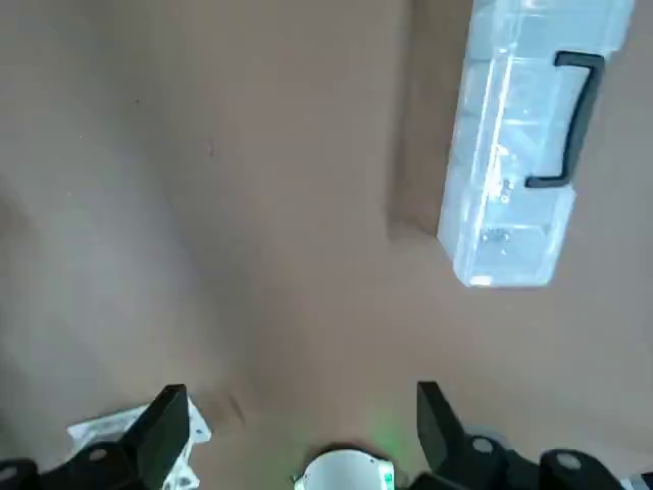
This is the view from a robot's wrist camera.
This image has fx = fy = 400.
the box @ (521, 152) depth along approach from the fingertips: 271mm
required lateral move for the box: right
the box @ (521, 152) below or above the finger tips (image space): above
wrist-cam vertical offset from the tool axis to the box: 122mm up
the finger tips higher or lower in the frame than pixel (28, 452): higher
